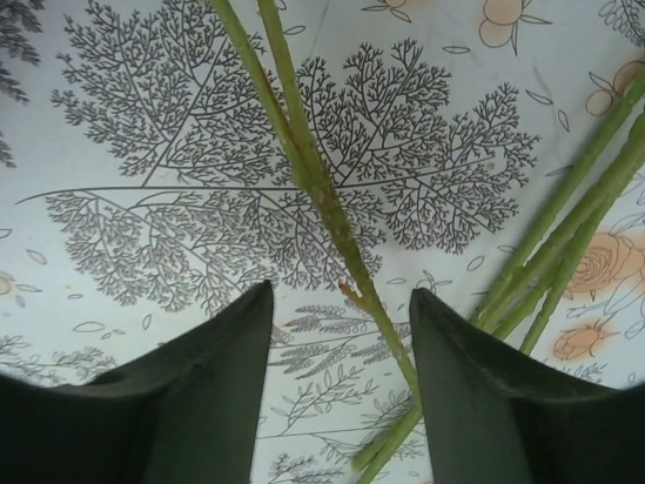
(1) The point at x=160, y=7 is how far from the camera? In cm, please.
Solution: 12.1 centimetres
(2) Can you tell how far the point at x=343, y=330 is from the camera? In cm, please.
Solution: 17.8 centimetres
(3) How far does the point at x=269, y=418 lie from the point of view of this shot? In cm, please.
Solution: 20.2 centimetres
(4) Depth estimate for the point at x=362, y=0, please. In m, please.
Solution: 0.121 metres
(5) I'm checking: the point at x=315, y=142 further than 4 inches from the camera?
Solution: yep
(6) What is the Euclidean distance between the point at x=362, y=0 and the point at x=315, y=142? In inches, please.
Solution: 1.6 inches
